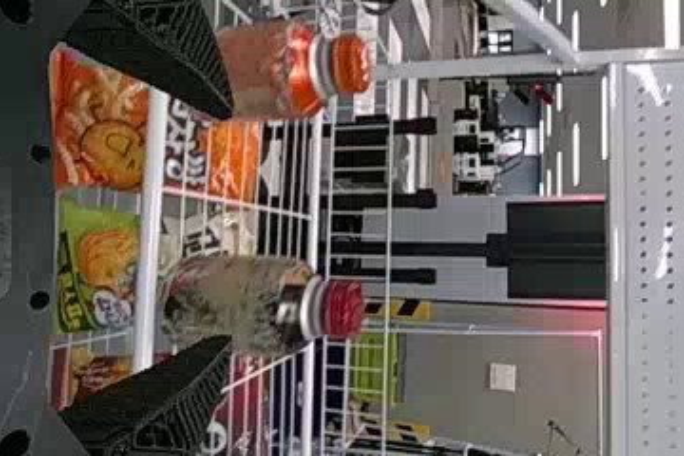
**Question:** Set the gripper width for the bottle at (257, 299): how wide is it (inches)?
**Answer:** I'd estimate 2.5 inches.

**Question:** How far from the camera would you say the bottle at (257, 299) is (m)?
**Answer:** It's about 0.252 metres away.

